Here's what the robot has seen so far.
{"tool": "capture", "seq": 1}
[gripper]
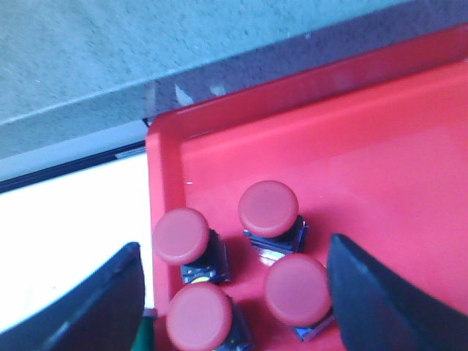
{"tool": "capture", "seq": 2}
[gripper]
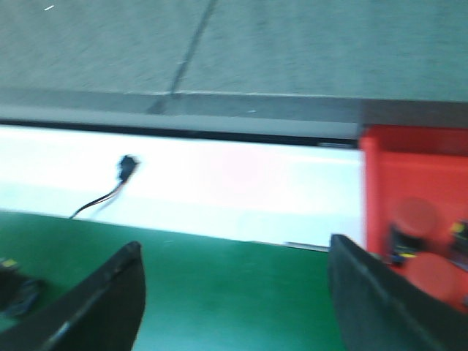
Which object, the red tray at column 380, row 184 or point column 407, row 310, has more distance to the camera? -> the red tray at column 380, row 184
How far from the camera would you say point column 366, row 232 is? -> 36cm
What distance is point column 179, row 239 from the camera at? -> 34cm
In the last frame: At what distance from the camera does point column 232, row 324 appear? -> 29cm
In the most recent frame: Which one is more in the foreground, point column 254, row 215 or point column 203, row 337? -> point column 203, row 337
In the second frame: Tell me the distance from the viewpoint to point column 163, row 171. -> 49cm
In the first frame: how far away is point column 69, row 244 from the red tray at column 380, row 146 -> 30cm
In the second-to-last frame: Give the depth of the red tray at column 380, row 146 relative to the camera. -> 31cm
